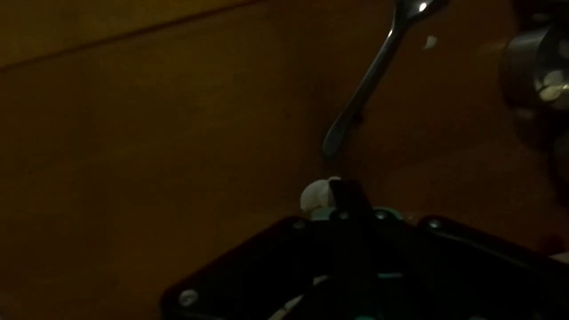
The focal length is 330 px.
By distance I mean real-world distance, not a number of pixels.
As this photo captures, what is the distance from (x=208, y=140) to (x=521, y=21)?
0.272 metres

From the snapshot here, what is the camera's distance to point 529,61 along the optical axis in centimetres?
25.3

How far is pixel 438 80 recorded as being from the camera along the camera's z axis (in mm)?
269

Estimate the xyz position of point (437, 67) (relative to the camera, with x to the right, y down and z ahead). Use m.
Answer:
(0.123, -0.078, 0.267)

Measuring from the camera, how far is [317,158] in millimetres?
270

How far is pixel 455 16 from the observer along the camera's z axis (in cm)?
26.0

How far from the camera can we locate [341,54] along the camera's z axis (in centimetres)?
25.4

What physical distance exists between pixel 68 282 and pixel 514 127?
1.312ft

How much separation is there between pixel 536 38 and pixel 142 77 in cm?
30.3

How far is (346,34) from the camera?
0.252 m

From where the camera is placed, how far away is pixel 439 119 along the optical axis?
0.277 meters

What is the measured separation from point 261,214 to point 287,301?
0.525 feet

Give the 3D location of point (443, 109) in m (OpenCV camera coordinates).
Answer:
(0.132, -0.044, 0.275)

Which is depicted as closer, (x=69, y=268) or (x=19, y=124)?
(x=19, y=124)

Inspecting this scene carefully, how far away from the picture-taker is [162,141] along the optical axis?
251mm

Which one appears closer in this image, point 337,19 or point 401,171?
point 337,19

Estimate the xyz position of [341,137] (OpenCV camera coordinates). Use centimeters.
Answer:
(4.4, -2.0, 26.8)

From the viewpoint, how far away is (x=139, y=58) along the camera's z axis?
23.6 centimetres

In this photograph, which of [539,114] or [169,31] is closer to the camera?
[169,31]

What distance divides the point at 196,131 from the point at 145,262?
11.9 cm

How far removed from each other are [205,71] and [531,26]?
0.268 meters
